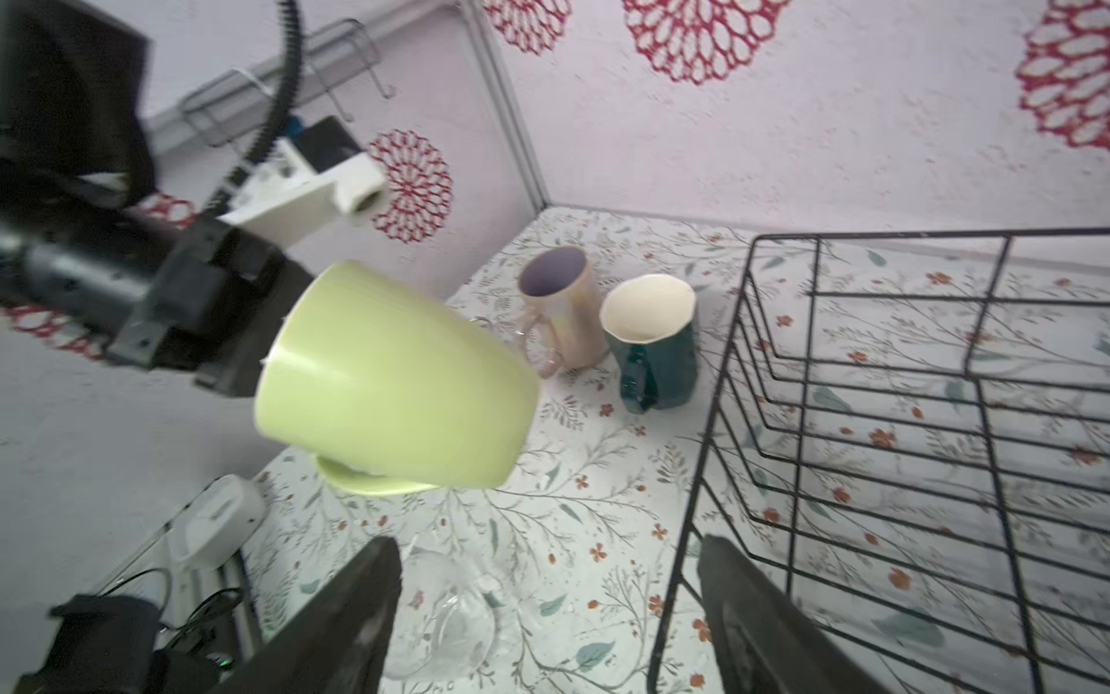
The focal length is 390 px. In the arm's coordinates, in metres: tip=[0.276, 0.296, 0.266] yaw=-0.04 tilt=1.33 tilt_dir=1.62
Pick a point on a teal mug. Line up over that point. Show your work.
Teal mug: pixel (649, 312)
Going straight down, the gripper lands at: (652, 670)
Error right in the image ≈ 0.045 m
Error up in the image ≈ 0.245 m
Image right, in the arm's axes = (cos(yaw), sin(yaw)) = (cos(-0.04), sin(-0.04)) = (0.999, -0.040)
Image up, in the arm's axes = (-sin(yaw), cos(yaw)) = (0.040, 0.999)
Move = error right × image right + error up × image up = 0.045 × (0.999, -0.040) + 0.245 × (0.040, 0.999) = (0.055, 0.243) m
Target = tip + move = (0.276, 0.296) + (0.055, 0.243) = (0.331, 0.539) m
Distance to move = √(0.055² + 0.243²) = 0.249 m
Lined up before the move (within 0.02 m)? 0.249 ≥ 0.02, so no
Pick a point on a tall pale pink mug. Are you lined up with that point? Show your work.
Tall pale pink mug: pixel (552, 270)
Going straight down, the gripper lands at: (652, 670)
Error right in the image ≈ -0.049 m
Error up in the image ≈ 0.368 m
Image right, in the arm's axes = (cos(yaw), sin(yaw)) = (cos(-0.04), sin(-0.04)) = (0.999, -0.040)
Image up, in the arm's axes = (-sin(yaw), cos(yaw)) = (0.040, 0.999)
Move = error right × image right + error up × image up = -0.049 × (0.999, -0.040) + 0.368 × (0.040, 0.999) = (-0.034, 0.370) m
Target = tip + move = (0.276, 0.296) + (-0.034, 0.370) = (0.242, 0.666) m
Distance to move = √((-0.034)² + 0.370²) = 0.372 m
Lined up (within 0.02 m)? 0.372 ≥ 0.02, so no
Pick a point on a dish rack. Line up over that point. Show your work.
Dish rack: pixel (903, 471)
Going straight down, the gripper lands at: (652, 670)
Error right in the image ≈ 0.194 m
Error up in the image ≈ 0.117 m
Image right, in the arm's axes = (cos(yaw), sin(yaw)) = (cos(-0.04), sin(-0.04)) = (0.999, -0.040)
Image up, in the arm's axes = (-sin(yaw), cos(yaw)) = (0.040, 0.999)
Move = error right × image right + error up × image up = 0.194 × (0.999, -0.040) + 0.117 × (0.040, 0.999) = (0.198, 0.109) m
Target = tip + move = (0.276, 0.296) + (0.198, 0.109) = (0.474, 0.405) m
Distance to move = √(0.198² + 0.109²) = 0.226 m
Lined up before the move (within 0.02 m)? 0.226 ≥ 0.02, so no
